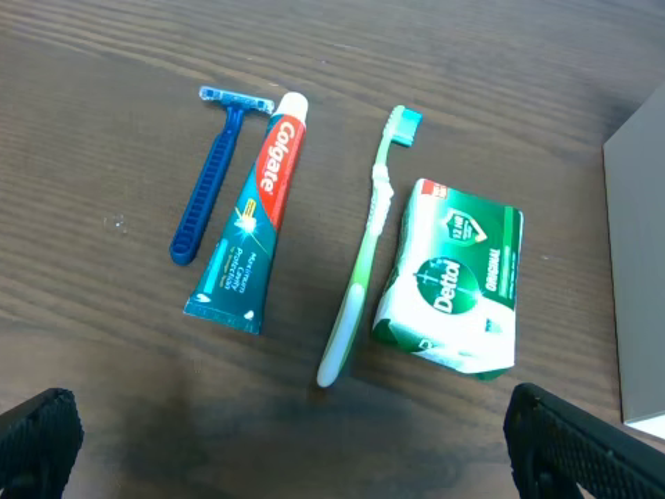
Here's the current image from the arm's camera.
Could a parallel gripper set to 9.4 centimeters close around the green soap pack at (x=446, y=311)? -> yes
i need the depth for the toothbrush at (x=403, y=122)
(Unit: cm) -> about 28 centimeters
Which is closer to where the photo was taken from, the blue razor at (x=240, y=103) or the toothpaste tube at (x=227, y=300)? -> the toothpaste tube
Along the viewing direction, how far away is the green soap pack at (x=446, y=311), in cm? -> about 19 centimeters
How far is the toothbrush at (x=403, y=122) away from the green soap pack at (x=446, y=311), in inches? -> about 5 inches
